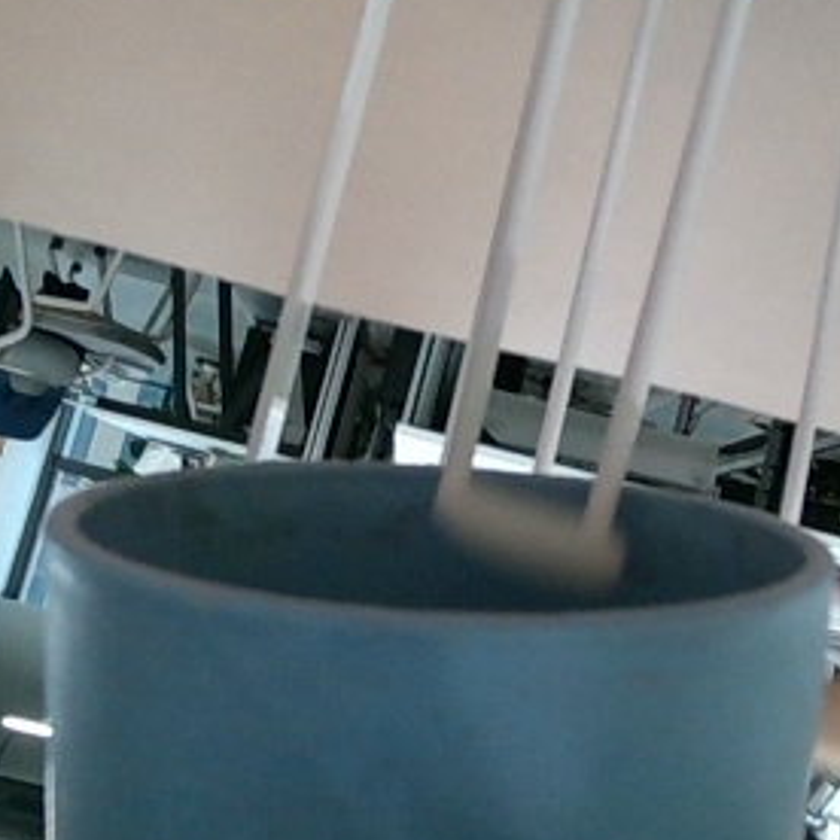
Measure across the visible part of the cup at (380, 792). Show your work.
Physical size ≈ 6.8 cm
Edges: (47, 792), (801, 792)
Apparent size = 801 - 47 = 754 px
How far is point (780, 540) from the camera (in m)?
0.13
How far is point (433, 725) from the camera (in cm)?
8.8
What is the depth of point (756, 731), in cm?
10.1
